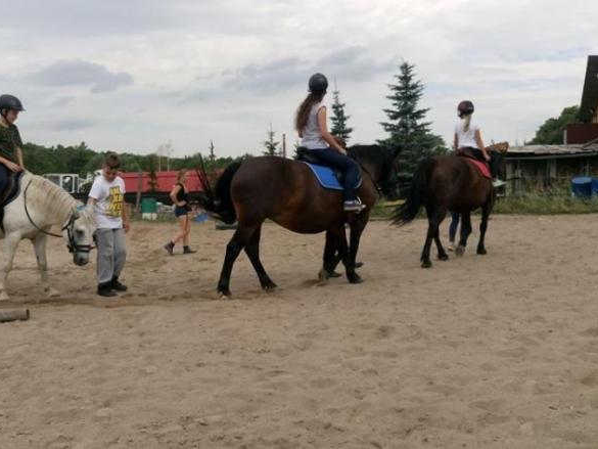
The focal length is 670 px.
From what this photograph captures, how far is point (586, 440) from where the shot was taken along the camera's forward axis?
3.74 m

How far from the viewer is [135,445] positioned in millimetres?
3714

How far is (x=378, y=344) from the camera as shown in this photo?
5.73 metres

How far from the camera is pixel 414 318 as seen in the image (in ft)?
21.6

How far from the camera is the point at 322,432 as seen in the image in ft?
12.7

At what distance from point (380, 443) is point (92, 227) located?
18.6ft

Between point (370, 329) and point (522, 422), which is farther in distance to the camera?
point (370, 329)

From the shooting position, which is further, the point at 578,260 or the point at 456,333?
the point at 578,260

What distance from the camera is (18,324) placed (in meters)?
6.54

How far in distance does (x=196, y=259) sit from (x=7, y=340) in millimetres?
6970

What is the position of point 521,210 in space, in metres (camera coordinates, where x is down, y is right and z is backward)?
(-0.43, 6.63, -20.04)

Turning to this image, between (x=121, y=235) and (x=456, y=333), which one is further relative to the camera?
(x=121, y=235)

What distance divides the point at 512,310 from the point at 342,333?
6.51 ft

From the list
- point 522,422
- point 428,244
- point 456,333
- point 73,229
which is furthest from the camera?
point 428,244

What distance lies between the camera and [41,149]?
74718 millimetres

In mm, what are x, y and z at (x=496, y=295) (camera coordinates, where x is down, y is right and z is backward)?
(817, 2282, -7779)

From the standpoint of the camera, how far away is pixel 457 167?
10643 mm

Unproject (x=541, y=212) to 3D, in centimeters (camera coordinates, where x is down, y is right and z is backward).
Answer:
(-35, 697, -1939)

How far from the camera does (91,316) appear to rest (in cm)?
697

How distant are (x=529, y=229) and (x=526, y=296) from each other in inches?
308

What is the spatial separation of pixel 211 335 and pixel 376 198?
4.24 meters

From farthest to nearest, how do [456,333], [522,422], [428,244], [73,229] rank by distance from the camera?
1. [428,244]
2. [73,229]
3. [456,333]
4. [522,422]

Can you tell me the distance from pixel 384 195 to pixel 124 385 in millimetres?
6196
